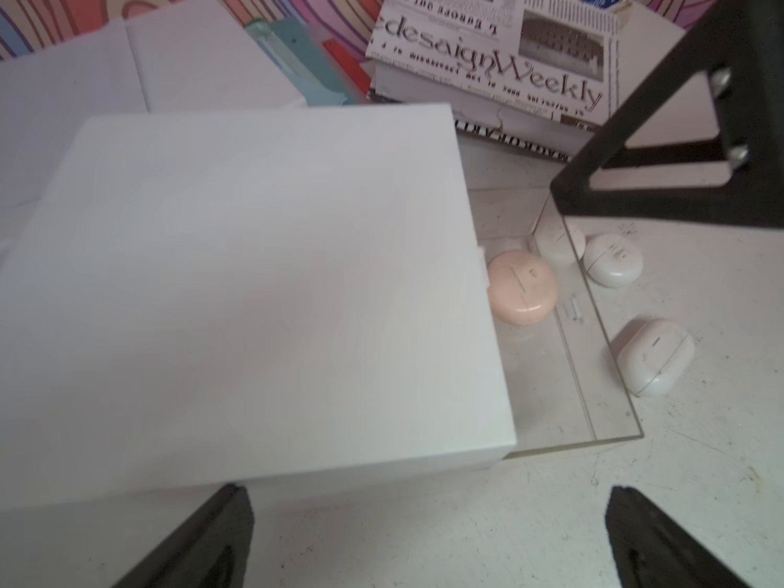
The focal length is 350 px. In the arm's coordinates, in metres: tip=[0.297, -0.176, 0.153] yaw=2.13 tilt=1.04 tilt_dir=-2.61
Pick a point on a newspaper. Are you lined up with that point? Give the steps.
Newspaper: at (529, 53)
Going straight down, the gripper lands at: (432, 529)
Offset right in the picture ≈ 0.091 m
Offset up in the picture ≈ 0.390 m
Picture right, in the arm's axes = (cos(yaw), sin(yaw)) = (cos(2.13), sin(2.13)) = (-0.531, 0.848)
Picture up, in the arm's axes = (-sin(yaw), cos(yaw)) = (-0.848, -0.531)
Move = offset right × picture right + offset up × picture up = 0.091 × (-0.531, 0.848) + 0.390 × (-0.848, -0.531) = (-0.379, -0.130) m
Target = tip + move = (0.297, -0.176) + (-0.379, -0.130) = (-0.082, -0.306) m
Length of the move = √((-0.379)² + (-0.130)²) = 0.401 m
Lined up (within 0.02 m)? 0.401 ≥ 0.02, so no
